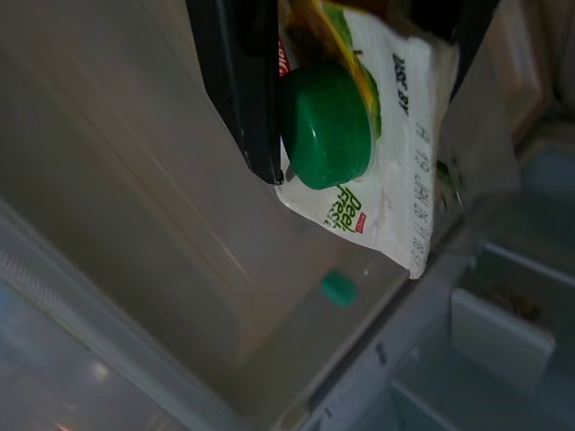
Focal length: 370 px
Input: camera to the green cap at <325, 127> distance pls
Reply in plain English.
Output: The green cap at <325, 127> has a depth from the camera of 3.0 inches.
Input: I'm wondering how far the green cap at <325, 127> is from the spot at <411, 360>. Reply in plain English.
Output: The 3D distance between the spot at <411, 360> and the green cap at <325, 127> comes to 21.6 inches.
Input: Depth reading at the spot at <164, 376>? Reply in plain English.
Output: From where the picture was taken, the spot at <164, 376> is about 11.4 inches away.
Input: Please report the distance between the lens and the spot at <337, 63>. Reply in plain English.
Output: In this image, the depth of the spot at <337, 63> is roughly 3.1 inches.
